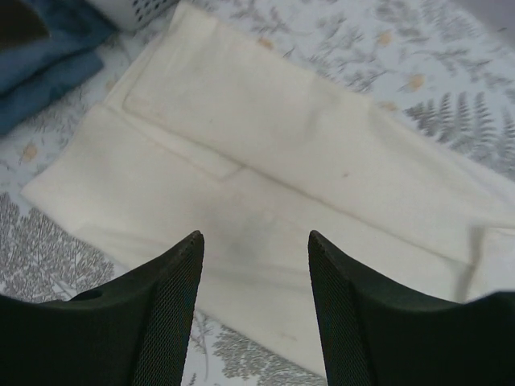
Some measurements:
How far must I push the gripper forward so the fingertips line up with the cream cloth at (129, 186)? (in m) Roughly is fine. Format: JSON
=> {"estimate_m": 0.12}
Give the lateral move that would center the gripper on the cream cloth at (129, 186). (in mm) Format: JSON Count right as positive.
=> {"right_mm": -120}
